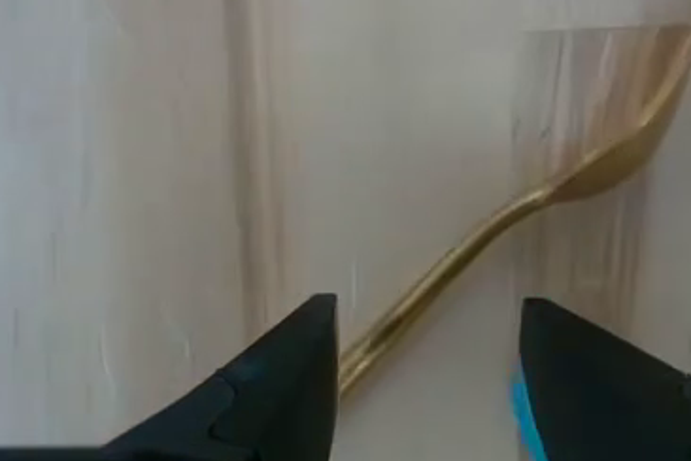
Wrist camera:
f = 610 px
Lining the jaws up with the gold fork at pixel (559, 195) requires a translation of 3 centimetres right and 2 centimetres up.
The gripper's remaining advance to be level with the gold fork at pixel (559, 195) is 2 centimetres.
